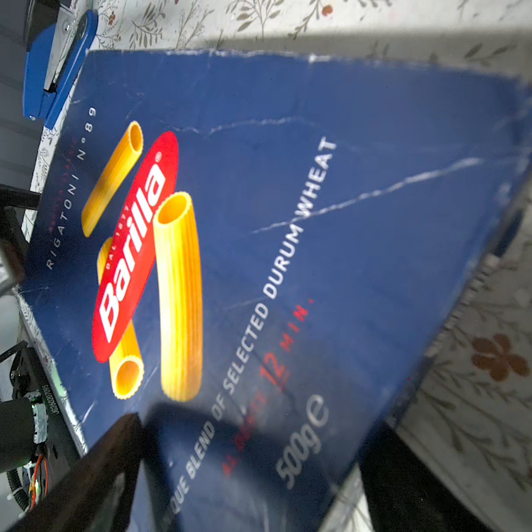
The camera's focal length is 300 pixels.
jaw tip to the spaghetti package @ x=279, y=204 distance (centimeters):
6.7
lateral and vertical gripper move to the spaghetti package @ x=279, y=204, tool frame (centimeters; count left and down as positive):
[-0.8, -6.6]
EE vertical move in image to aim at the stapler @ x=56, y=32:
up
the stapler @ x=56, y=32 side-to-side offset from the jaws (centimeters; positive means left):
+21.1
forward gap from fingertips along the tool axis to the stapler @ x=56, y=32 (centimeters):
34.4
